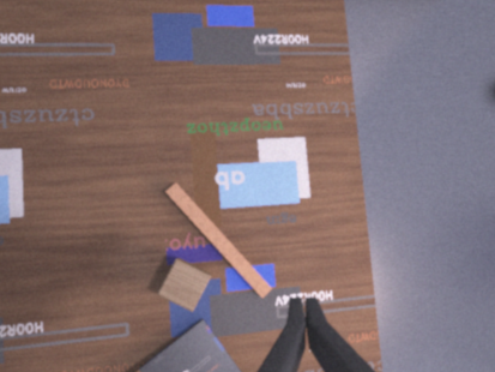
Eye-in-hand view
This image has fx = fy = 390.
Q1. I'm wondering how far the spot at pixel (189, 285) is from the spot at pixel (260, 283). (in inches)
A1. 3.1 inches

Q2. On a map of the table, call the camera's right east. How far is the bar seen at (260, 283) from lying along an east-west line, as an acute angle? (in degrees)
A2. 48 deg

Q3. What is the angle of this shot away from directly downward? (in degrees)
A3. 10 deg

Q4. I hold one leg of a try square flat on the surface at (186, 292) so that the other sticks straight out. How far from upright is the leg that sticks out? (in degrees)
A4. 0 deg

